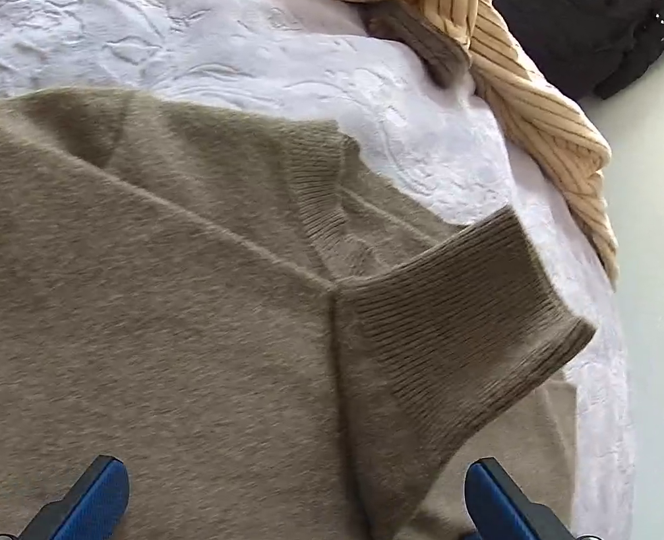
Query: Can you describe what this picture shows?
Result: A brownish knit sweater with ribbed edges lies partly folded on a pale, textured cover, with a tan ribbed knit item and something black near the top right and two blue gripper tips at the bottom.
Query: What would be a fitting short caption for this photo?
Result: Gripper over a folded sweater
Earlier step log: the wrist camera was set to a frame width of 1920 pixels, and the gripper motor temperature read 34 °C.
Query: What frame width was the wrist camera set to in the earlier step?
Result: The wrist camera was set to a frame width of 1920 pixels.
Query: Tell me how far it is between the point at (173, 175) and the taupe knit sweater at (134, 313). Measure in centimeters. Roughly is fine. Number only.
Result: 6
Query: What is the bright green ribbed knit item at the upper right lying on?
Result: It's tan, not green; it's on a pale cover.
